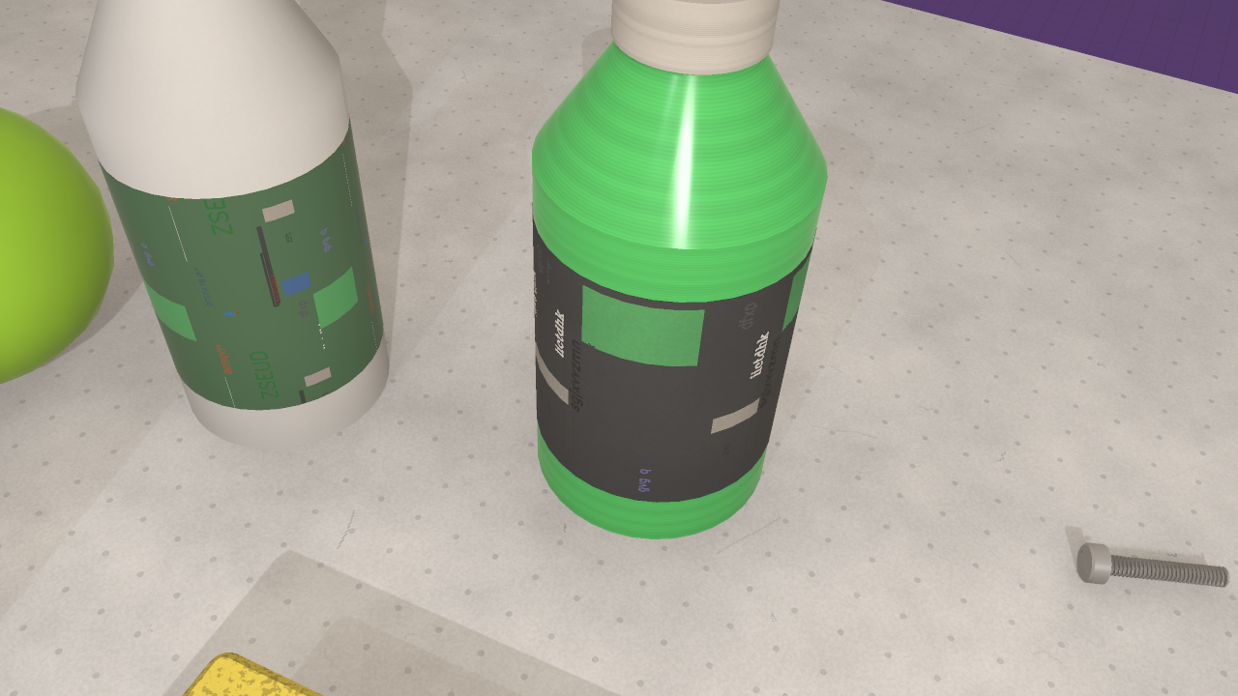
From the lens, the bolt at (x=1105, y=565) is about 24 cm away.
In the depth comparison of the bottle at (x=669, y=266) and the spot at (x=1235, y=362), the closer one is the bottle at (x=669, y=266).
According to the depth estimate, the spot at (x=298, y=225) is 22 cm from the camera.
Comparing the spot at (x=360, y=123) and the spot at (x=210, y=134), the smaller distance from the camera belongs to the spot at (x=210, y=134).
